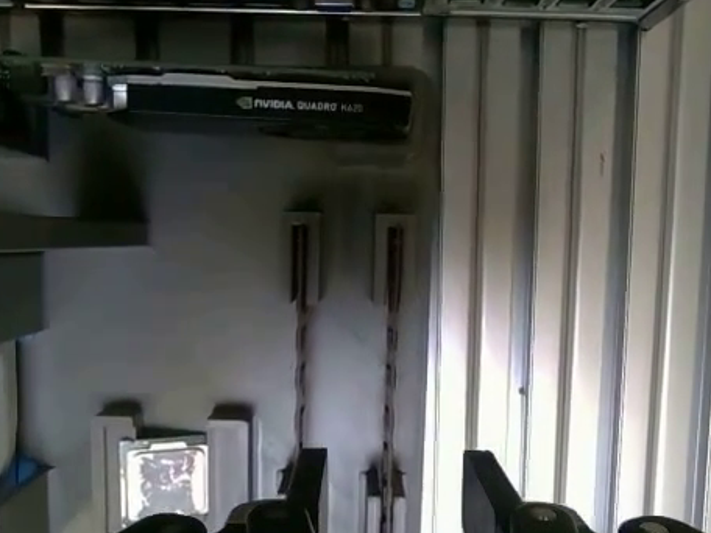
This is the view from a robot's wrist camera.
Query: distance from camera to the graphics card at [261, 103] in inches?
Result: 7.1 inches or so.
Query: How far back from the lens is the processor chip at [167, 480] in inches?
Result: I'd say 9.9 inches.
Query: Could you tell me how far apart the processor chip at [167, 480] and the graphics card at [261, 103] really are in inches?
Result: Close to 6.4 inches.
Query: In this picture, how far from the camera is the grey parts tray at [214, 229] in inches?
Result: Maybe 10.0 inches.
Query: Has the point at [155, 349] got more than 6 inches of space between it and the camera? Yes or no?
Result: Yes
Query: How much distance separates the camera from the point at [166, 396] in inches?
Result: Its depth is about 10.1 inches.
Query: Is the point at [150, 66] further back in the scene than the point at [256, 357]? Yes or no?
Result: No
